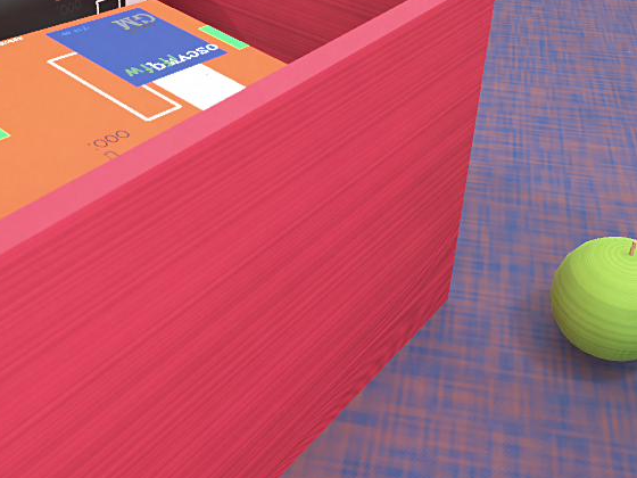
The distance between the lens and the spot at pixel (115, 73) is 0.30 m.
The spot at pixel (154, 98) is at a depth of 0.29 m.
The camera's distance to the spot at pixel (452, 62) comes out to 0.35 m.
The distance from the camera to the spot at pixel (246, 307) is 0.29 m.
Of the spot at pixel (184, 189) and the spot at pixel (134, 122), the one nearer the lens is the spot at pixel (184, 189).
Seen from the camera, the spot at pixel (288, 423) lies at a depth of 0.37 m.
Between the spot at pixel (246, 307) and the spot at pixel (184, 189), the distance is 0.07 m.
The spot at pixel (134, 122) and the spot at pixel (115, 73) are 0.04 m apart.
